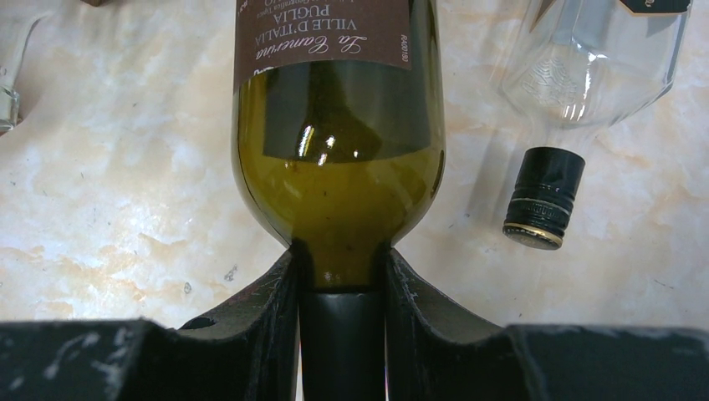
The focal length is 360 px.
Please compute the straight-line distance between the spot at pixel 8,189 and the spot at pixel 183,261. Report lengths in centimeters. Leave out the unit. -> 11.0
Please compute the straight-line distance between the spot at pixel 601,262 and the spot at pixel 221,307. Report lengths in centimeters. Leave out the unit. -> 22.8
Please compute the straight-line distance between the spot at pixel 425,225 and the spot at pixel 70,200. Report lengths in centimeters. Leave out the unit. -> 20.9
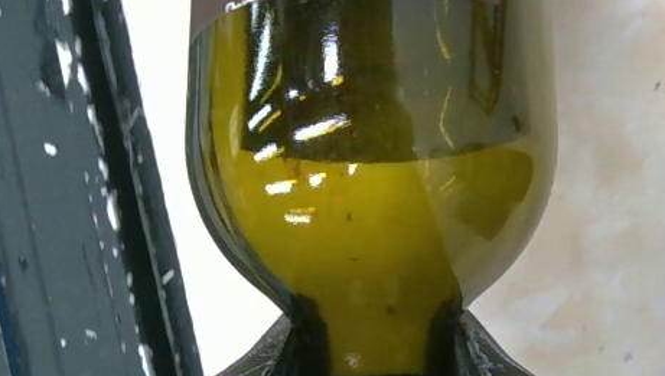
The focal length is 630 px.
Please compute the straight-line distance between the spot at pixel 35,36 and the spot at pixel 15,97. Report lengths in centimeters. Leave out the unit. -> 2.7
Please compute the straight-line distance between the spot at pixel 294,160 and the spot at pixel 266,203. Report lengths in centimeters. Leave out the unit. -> 0.9
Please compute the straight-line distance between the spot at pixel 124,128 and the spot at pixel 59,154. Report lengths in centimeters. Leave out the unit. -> 3.0
